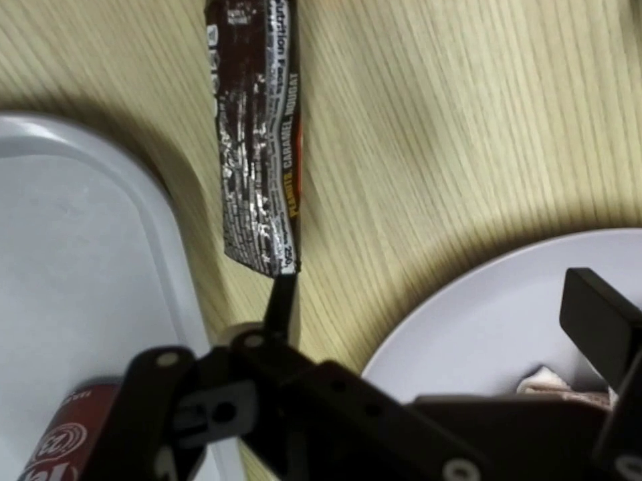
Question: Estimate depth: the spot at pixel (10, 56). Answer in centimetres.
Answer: 19.5

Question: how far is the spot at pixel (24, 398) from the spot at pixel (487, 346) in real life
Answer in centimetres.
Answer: 25.3

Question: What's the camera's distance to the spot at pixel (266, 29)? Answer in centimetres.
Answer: 17.0

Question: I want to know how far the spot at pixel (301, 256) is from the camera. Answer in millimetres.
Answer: 241

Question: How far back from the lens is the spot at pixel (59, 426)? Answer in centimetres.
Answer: 23.9

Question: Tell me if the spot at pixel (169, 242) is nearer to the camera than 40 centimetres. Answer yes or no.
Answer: Yes

